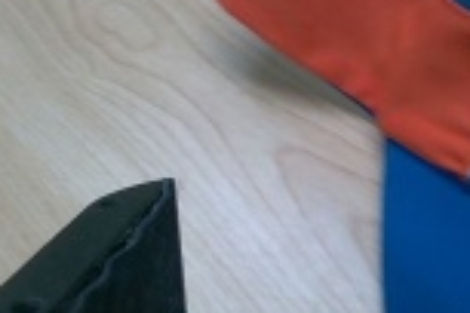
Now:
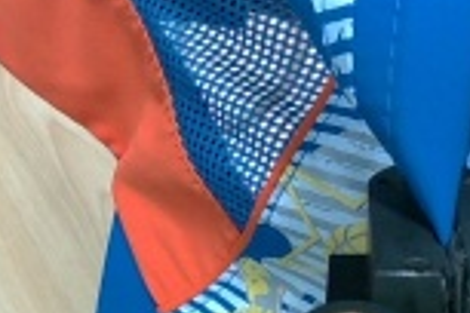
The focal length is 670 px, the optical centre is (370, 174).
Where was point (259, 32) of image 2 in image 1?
out of view
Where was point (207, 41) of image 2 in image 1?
out of view
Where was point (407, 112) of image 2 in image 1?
out of view
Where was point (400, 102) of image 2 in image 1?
out of view
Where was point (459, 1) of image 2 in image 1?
out of view
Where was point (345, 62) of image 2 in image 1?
out of view
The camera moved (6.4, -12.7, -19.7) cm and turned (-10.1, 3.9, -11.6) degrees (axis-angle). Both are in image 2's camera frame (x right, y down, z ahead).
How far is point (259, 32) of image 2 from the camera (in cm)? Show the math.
In image 1: out of view, so can't triangulate
Depth ≈ 12.7 cm
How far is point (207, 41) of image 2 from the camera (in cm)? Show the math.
In image 1: out of view, so can't triangulate
Depth ≈ 13.1 cm
